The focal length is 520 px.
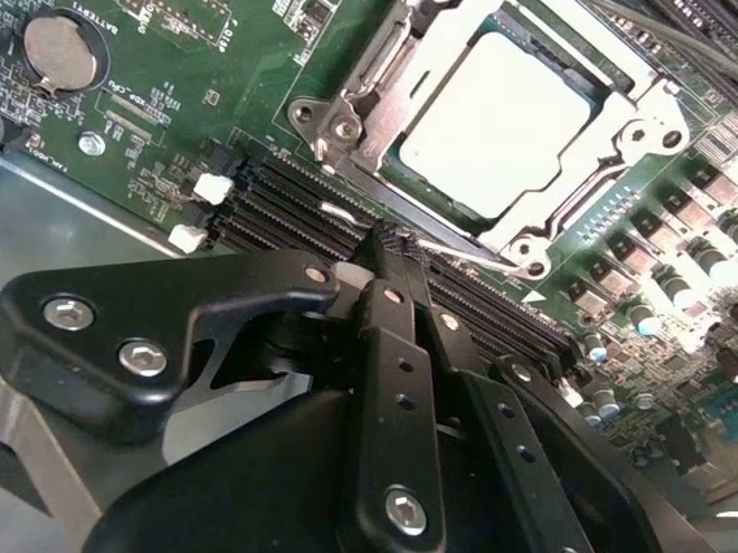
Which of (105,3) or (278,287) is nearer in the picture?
(278,287)

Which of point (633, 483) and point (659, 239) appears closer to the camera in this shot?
point (633, 483)

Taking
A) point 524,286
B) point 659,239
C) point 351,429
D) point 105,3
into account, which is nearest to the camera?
point 351,429

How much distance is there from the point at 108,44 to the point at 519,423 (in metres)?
0.148

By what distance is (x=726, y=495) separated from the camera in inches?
7.84

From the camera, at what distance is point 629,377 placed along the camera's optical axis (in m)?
0.208

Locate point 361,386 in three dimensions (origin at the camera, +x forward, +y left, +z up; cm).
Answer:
(8.4, 0.1, -1.8)

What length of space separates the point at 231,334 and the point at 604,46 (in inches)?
4.88

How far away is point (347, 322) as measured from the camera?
0.112 metres

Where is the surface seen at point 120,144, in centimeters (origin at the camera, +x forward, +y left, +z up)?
(16.2, 7.9, 4.2)

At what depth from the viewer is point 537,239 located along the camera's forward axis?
169mm

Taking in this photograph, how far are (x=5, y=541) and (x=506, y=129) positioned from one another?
10.76 inches

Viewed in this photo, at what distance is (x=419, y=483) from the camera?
6.7cm

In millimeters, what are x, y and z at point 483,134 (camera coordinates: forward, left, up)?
(149, -33, 40)

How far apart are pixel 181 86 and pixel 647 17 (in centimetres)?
13.0

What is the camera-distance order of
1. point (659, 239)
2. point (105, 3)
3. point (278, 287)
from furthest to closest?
point (659, 239) → point (105, 3) → point (278, 287)

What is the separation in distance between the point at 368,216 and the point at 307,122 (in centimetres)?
3.6

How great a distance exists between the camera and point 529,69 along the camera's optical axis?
13.9cm

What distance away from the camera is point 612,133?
0.489 ft

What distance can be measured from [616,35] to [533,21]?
0.95 inches

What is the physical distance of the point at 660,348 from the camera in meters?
0.199

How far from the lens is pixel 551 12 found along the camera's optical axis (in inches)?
5.40

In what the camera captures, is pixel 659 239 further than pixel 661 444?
No
